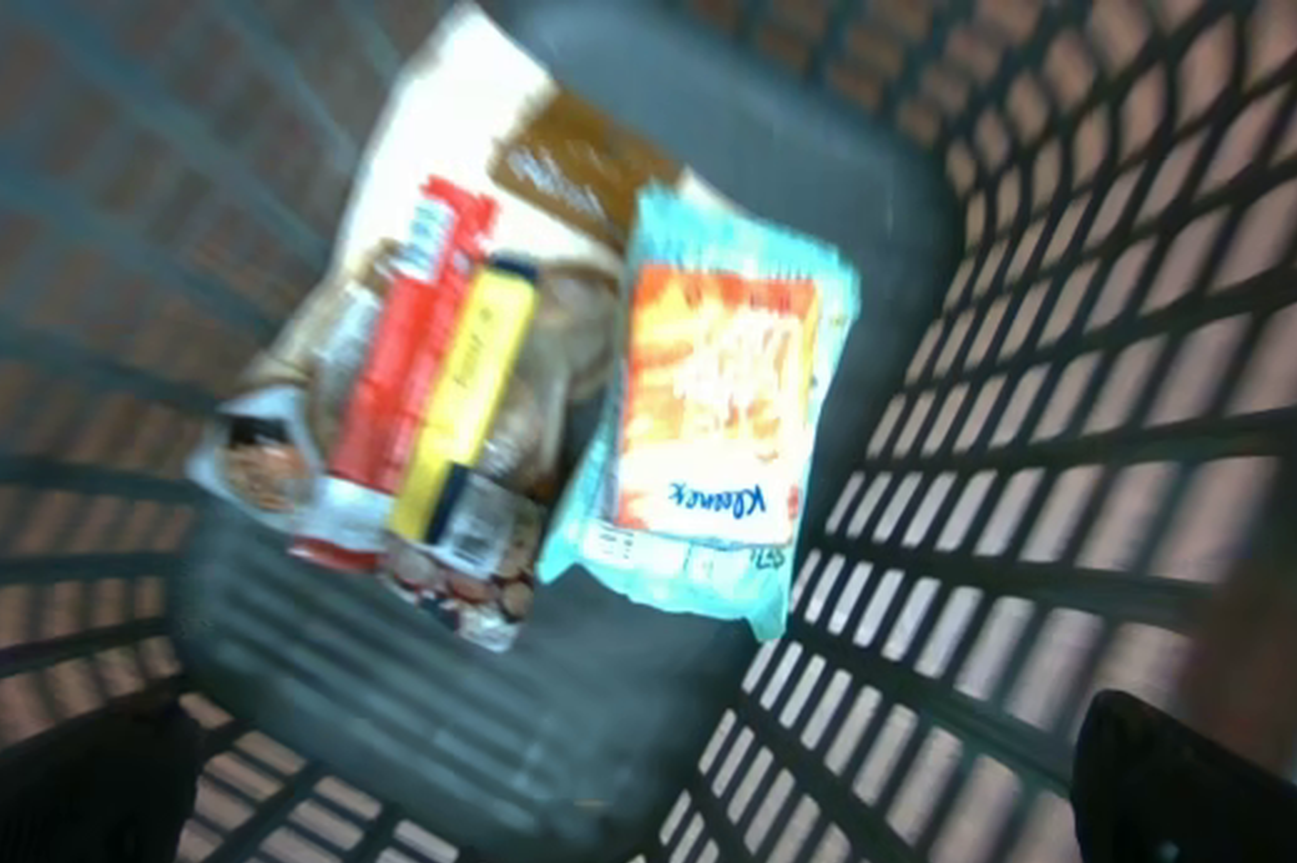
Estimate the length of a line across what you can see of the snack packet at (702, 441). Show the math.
Actual span ~ 12.2 cm
Opposite edges: (659, 606), (762, 221)
Apparent span = sqrt((762 - 659)**2 + (606 - 221)**2) = 399 px
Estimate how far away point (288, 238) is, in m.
0.30
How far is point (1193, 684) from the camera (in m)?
0.14
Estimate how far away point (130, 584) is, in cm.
30.9
